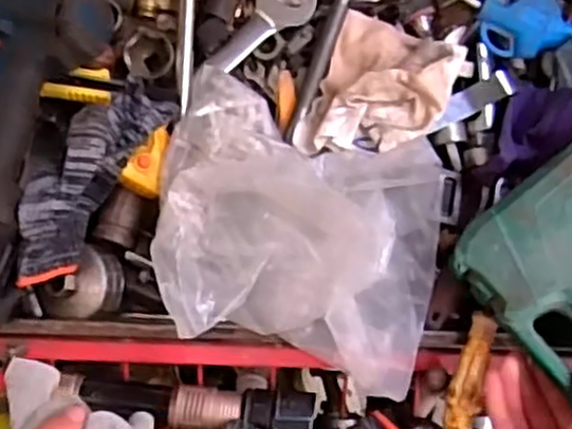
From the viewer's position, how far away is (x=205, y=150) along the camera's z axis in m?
0.623

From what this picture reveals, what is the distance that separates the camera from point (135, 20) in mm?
677

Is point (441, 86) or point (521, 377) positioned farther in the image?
point (441, 86)

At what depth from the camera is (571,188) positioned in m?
0.566

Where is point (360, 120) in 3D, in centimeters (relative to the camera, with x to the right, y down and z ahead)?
(6.0, -7.6, 63.5)

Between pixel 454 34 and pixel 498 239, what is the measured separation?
0.193m

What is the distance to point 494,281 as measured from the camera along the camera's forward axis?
1.829 ft

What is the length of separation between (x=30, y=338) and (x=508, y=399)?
0.366 metres

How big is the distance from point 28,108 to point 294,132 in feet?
0.681

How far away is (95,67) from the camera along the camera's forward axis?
0.641 meters

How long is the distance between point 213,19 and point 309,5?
0.270 ft

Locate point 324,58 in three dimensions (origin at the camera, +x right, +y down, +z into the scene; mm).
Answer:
(31, -129, 650)

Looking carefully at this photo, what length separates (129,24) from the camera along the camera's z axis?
679 millimetres

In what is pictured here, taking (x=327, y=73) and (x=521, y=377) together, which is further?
(x=327, y=73)

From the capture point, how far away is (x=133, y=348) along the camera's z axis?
2.056 ft

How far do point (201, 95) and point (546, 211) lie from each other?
290 millimetres

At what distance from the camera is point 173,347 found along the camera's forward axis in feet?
2.050

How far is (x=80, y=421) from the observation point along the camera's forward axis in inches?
18.91

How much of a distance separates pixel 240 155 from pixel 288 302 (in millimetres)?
122

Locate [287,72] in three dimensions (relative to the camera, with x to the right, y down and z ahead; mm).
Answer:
(1, -120, 665)
